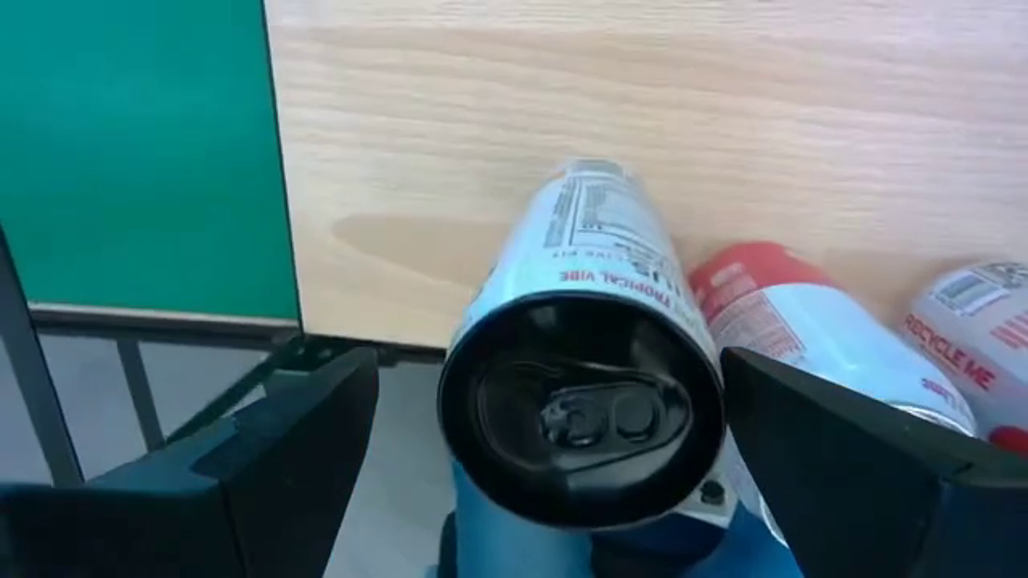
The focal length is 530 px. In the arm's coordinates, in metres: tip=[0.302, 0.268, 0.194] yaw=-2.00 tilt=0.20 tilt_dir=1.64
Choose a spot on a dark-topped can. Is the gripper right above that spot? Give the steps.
Dark-topped can: at (587, 386)
Where the gripper would land: (564, 379)
Error right in the image ~ 0.004 m
Error up in the image ~ 0.005 m
Image right, in the arm's axes = (cos(yaw), sin(yaw)) = (cos(-2.00), sin(-2.00)) = (-0.416, -0.909)
Image up, in the arm's axes = (-sin(yaw), cos(yaw)) = (0.909, -0.416)
Move = error right * image right + error up * image up = 0.004 * (-0.416, -0.909) + 0.005 * (0.909, -0.416) = (0.003, -0.006) m
New position = tip + move = (0.302, 0.268) + (0.003, -0.006) = (0.305, 0.262) m
Length of the move = sqrt(0.003**2 + (-0.006)**2) = 0.007 m
Lined up (within 0.02 m)? 0.007 < 0.02, so yes
